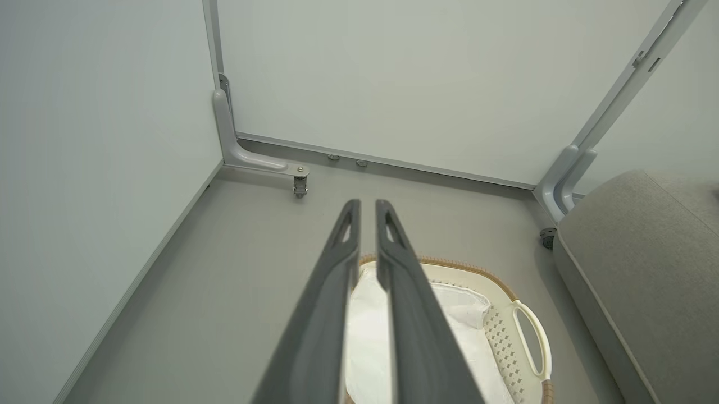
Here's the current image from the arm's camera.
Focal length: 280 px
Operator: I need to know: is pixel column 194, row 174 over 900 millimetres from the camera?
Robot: No.
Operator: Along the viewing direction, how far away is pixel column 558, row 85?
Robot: 69.4 centimetres.
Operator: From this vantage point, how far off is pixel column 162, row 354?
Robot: 45.4 centimetres.
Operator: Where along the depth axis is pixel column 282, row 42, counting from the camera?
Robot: 66.6 centimetres.
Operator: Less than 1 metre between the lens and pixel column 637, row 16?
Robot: Yes.
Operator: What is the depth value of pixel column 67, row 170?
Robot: 29.2 centimetres.
